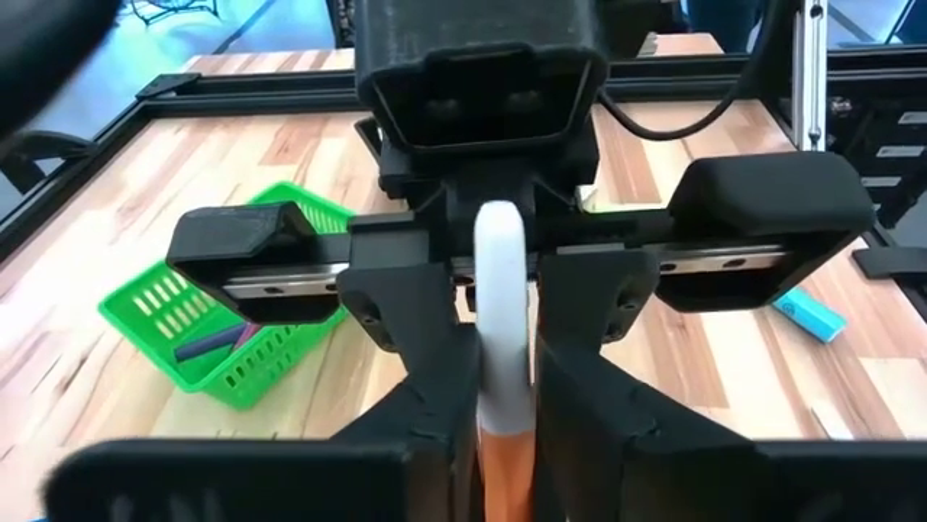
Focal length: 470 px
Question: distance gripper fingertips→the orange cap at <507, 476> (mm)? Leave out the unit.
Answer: 28

